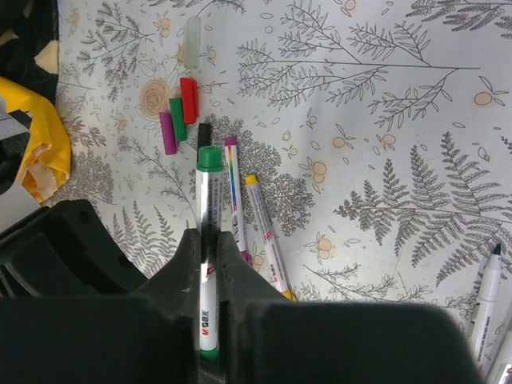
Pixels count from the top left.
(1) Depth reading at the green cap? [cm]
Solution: 10.7
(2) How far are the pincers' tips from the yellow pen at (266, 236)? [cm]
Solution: 14.7
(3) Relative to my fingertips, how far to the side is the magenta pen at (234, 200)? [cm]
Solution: 2.0 to the right
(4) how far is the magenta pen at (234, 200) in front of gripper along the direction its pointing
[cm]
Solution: 10.8
